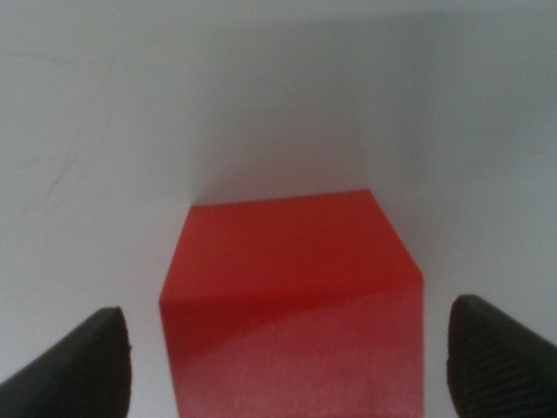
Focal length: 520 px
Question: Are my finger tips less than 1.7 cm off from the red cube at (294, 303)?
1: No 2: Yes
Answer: 1

